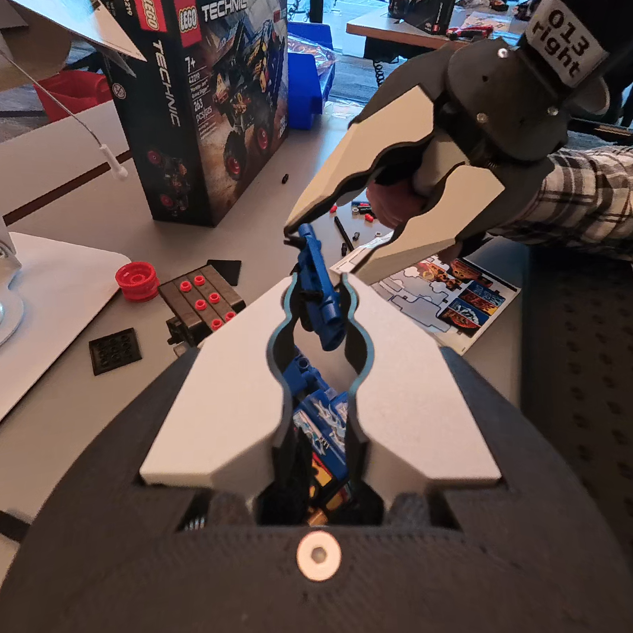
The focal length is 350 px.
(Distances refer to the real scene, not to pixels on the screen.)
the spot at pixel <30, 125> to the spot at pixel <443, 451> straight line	2977 mm
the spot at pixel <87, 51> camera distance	3003 mm
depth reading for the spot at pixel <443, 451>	67 mm
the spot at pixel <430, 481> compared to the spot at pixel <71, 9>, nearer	the spot at pixel <430, 481>
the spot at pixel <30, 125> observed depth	2143 mm
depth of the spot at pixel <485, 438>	70 mm
